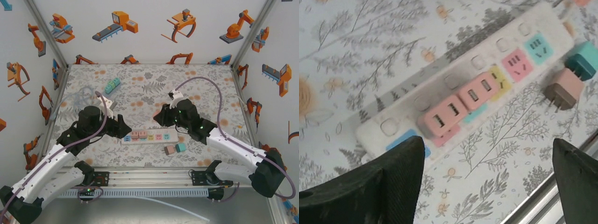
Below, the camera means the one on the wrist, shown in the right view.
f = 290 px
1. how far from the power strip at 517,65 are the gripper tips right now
approximately 8.8 inches
